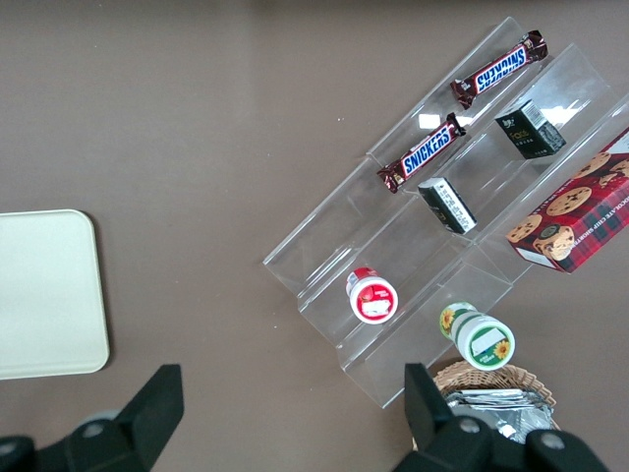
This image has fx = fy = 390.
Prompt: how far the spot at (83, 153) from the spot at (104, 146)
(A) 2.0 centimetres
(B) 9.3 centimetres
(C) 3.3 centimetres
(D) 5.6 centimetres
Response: C

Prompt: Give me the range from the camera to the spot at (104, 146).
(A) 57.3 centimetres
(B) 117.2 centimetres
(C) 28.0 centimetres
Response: A

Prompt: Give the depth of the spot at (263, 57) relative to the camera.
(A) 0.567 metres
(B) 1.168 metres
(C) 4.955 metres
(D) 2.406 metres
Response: A

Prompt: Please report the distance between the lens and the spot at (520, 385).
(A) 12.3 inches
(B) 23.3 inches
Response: B

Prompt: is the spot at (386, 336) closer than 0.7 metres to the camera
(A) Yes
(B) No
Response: A

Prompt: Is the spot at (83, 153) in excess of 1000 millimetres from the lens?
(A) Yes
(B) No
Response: B

